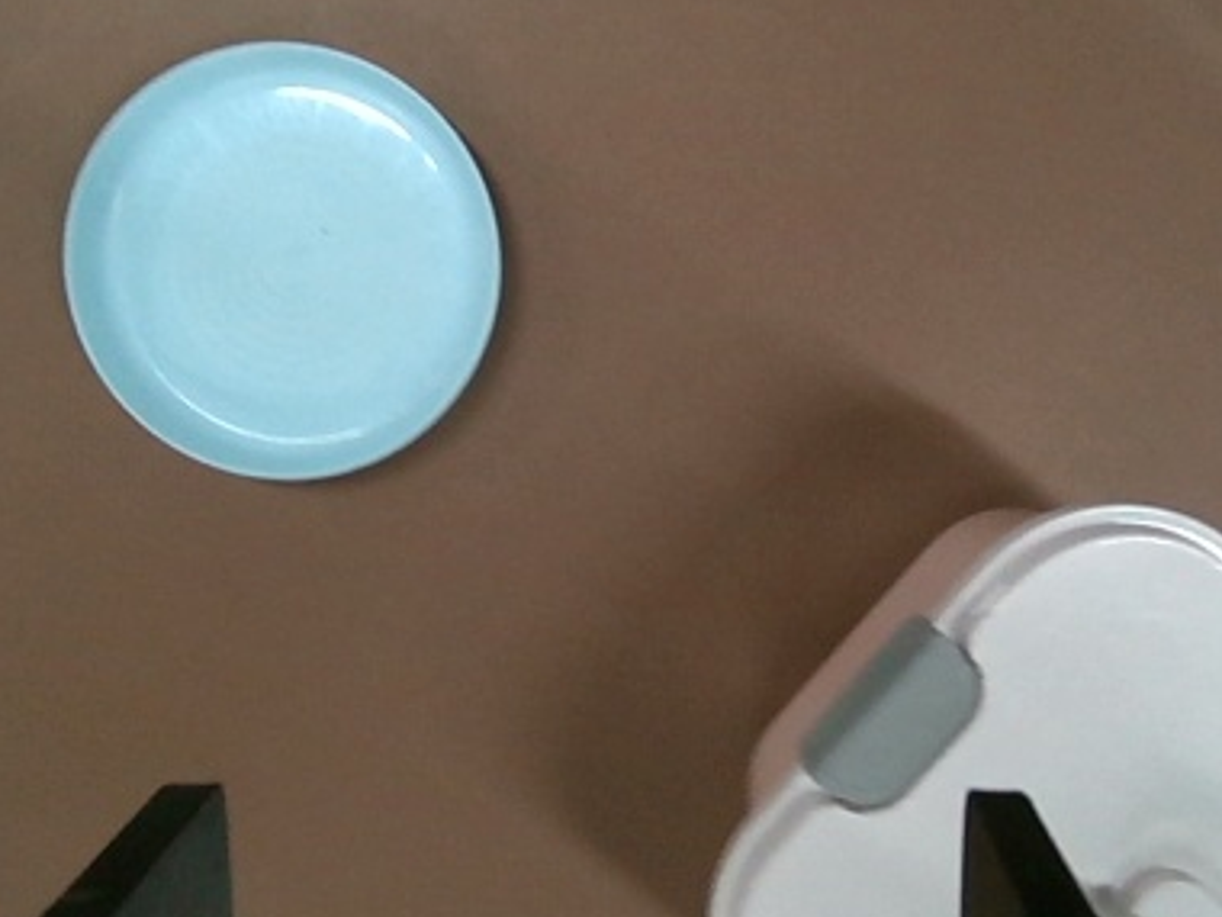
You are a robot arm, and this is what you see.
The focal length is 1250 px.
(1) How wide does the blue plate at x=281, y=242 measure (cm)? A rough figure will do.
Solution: Approximately 19 cm
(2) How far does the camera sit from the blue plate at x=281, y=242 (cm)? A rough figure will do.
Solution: Approximately 54 cm
